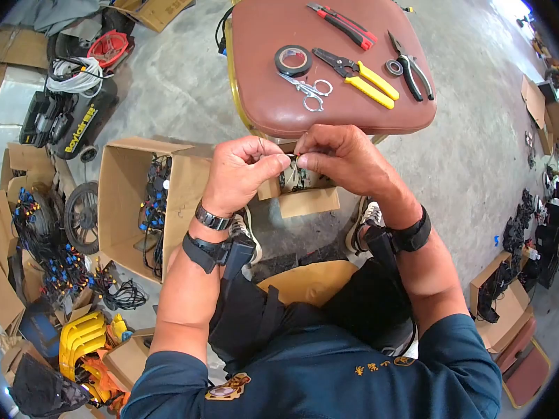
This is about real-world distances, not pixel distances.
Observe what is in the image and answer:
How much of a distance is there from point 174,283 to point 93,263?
103.0 cm

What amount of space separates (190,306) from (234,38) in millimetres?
479

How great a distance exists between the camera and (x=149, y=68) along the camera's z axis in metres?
0.743

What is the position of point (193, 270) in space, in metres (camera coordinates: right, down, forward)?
(-0.121, 0.086, 0.278)

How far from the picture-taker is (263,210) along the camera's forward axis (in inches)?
32.00

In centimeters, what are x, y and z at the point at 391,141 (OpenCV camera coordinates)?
(43.6, -26.2, 71.8)

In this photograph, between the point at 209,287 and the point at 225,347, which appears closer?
the point at 209,287

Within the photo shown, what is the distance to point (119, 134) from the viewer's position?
0.810 meters

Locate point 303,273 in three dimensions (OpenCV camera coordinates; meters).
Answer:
(0.064, 0.167, 0.547)

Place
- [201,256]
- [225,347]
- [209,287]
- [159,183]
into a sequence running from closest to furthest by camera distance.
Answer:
[201,256], [209,287], [225,347], [159,183]

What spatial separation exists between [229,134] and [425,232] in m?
0.731

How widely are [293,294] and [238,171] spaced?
400 millimetres

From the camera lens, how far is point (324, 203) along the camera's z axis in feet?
2.216

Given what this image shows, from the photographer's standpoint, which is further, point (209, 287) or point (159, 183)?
point (159, 183)

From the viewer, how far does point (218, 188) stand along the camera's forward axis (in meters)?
0.247

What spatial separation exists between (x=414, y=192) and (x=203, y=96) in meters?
0.955

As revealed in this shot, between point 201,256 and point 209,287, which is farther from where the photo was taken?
point 209,287

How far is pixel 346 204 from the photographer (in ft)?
2.587

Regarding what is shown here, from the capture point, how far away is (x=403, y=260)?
0.908 ft

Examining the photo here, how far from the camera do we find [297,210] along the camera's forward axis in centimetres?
68.6

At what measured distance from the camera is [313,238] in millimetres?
817

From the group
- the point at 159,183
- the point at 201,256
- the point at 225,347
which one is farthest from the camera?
the point at 159,183

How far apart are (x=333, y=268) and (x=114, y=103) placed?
1.241 meters
